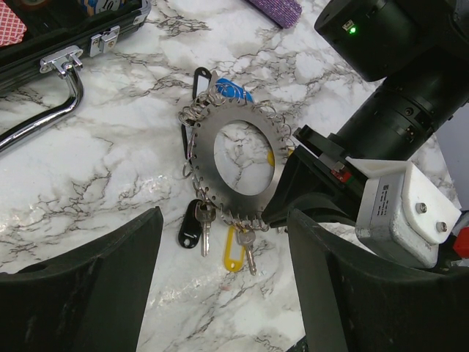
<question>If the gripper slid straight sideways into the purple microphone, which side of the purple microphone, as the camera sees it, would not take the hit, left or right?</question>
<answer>Right.</answer>
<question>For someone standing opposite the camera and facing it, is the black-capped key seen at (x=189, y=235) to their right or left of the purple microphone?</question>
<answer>Right.</answer>
